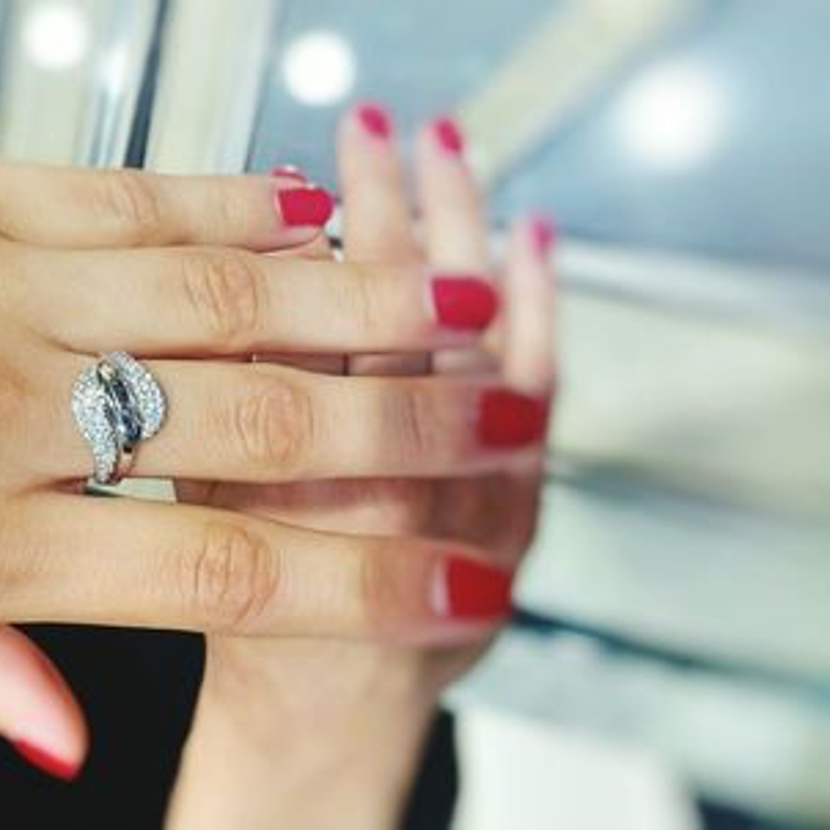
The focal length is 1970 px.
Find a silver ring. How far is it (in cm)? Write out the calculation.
Location: (116, 413)
Endpoints: (108, 482), (122, 353)
Size in the image = √((122 − 108)² + (482 − 353)²) = 130 px
Physical size ≈ 2.0 cm
Distance from the camera = focal length × physical size ÷ size in the image = 1970 × 2.0 ÷ 130 = 30.3 cm
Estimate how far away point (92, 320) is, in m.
0.307
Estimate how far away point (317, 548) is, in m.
0.318
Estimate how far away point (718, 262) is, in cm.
32.7
